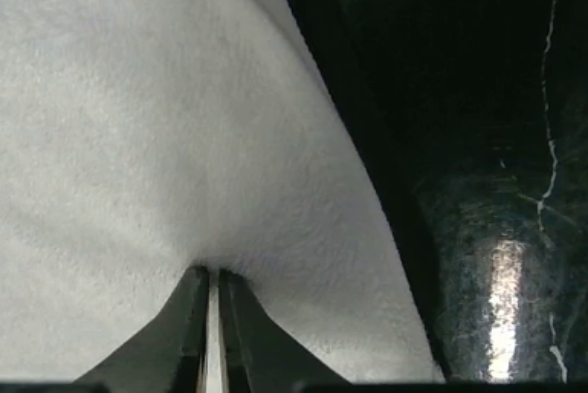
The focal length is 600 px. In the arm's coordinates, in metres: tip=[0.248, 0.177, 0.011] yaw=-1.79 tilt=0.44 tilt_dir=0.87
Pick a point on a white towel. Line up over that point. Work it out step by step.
White towel: at (25, 92)
Where the gripper would land: (212, 283)
Error right in the image ≈ -0.040 m
Error up in the image ≈ 0.047 m
Image right, in the arm's axes = (cos(yaw), sin(yaw)) = (cos(-1.79), sin(-1.79)) = (-0.217, -0.976)
Image up, in the arm's axes = (-sin(yaw), cos(yaw)) = (0.976, -0.217)
Move = error right * image right + error up * image up = -0.040 * (-0.217, -0.976) + 0.047 * (0.976, -0.217) = (0.055, 0.029) m
Target = tip + move = (0.248, 0.177) + (0.055, 0.029) = (0.303, 0.206) m
Distance to move = sqrt(0.055^2 + 0.029^2) = 0.062 m
Lined up to begin with (within 0.02 m)? 0.062 >= 0.02, so no
